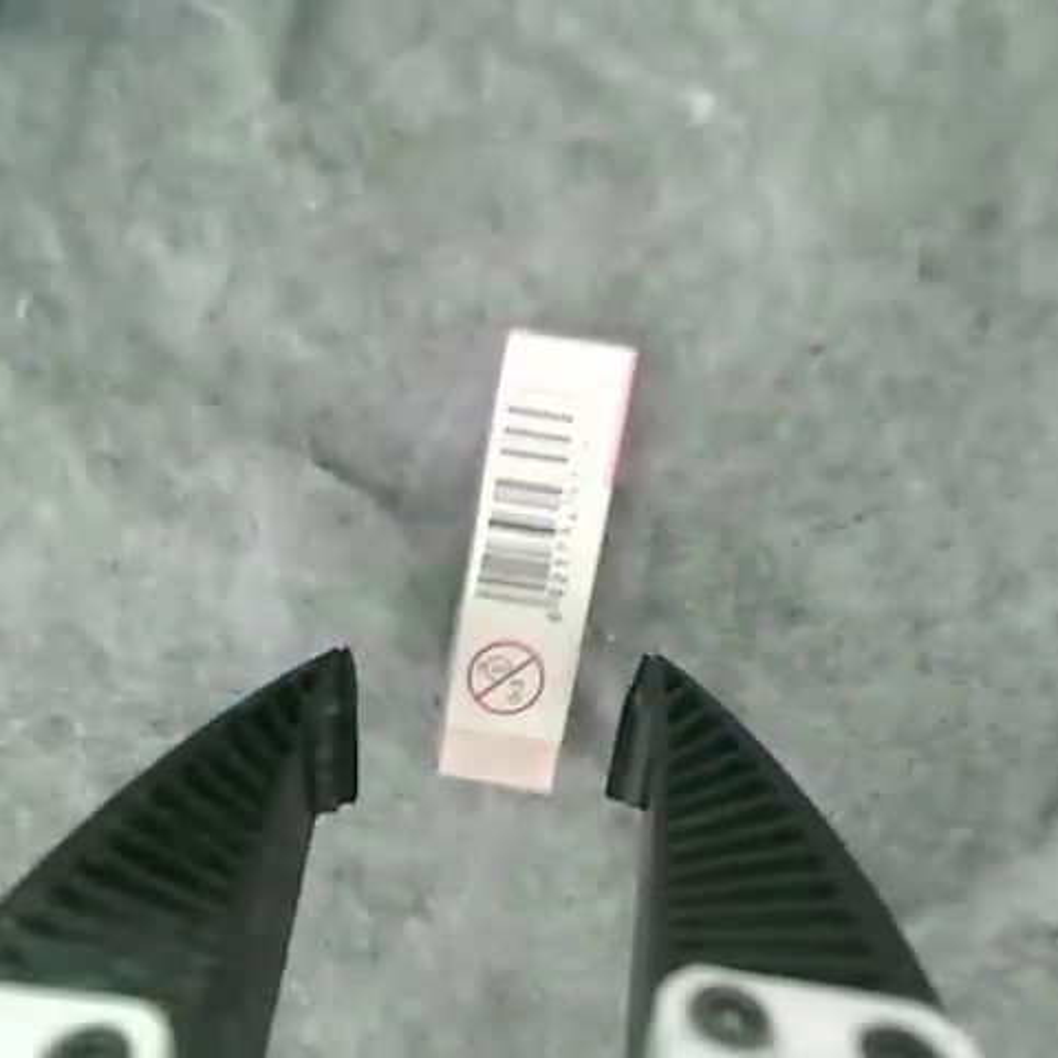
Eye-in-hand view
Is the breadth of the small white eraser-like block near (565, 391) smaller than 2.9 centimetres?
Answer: Yep
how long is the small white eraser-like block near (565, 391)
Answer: Best guess, 5.8 centimetres.
